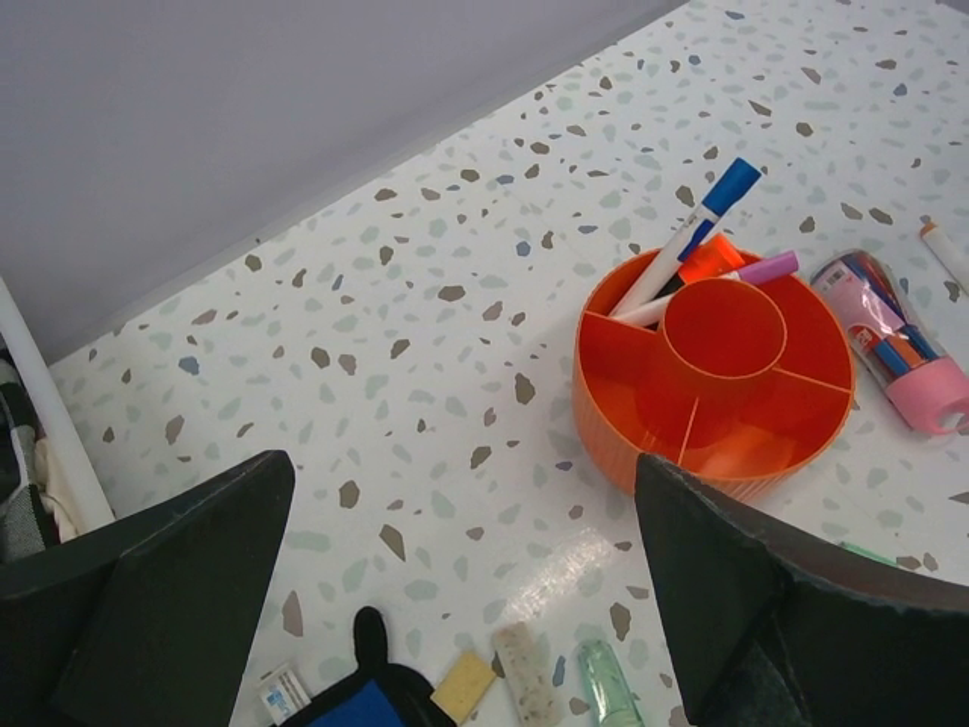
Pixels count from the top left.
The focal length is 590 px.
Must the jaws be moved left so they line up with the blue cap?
No.
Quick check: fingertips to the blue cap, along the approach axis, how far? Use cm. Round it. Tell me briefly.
Depth-wise, along the approach, the blue cap lies in front of the fingers by 21cm.
